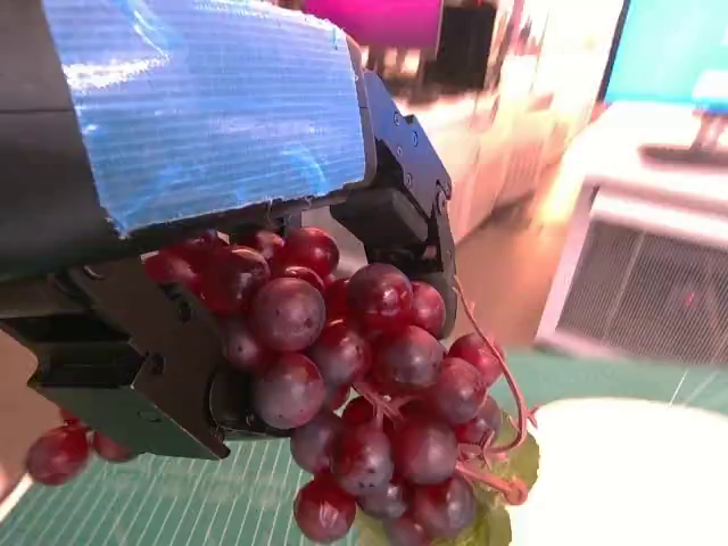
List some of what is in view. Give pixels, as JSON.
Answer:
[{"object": "grapes", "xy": [365, 386]}, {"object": "green leaf", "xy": [497, 503]}]

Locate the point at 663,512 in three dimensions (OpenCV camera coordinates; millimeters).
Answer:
(198, 156, 291)

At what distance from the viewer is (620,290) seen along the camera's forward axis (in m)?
1.430

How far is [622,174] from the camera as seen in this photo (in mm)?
1064

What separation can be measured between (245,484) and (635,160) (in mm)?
1146

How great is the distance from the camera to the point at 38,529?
0.869ft

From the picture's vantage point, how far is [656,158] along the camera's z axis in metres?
1.073

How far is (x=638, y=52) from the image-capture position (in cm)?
107.1

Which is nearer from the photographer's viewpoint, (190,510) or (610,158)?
(190,510)

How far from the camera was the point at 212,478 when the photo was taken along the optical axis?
30.2 cm

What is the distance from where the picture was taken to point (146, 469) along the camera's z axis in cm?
30.4

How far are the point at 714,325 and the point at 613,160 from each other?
70.8 cm

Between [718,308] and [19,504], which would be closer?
[19,504]

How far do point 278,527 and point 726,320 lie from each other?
61.76 inches

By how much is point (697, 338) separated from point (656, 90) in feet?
2.627

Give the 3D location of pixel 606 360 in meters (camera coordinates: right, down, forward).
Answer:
(0.245, 0.084, 0.444)

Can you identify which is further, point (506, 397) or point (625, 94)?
point (625, 94)

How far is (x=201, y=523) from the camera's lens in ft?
0.895
